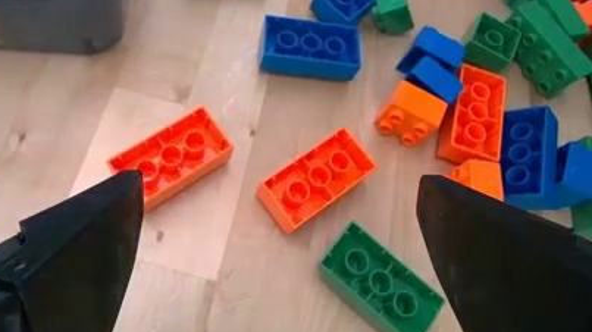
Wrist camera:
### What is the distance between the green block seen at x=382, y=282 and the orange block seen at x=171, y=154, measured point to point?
13.8 cm

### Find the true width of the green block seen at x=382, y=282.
3.5 cm

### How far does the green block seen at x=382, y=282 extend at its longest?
6.5 cm

